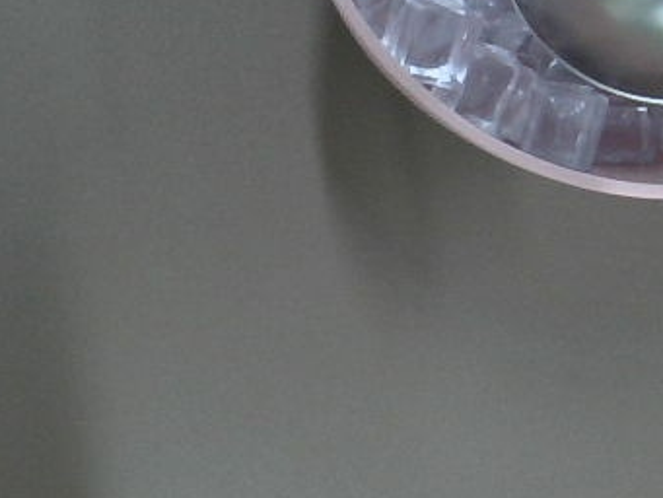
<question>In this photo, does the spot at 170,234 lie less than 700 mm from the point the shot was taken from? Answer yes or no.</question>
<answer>yes</answer>
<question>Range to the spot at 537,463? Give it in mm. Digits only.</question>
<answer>327</answer>
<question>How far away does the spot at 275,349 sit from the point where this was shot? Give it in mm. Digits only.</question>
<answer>318</answer>
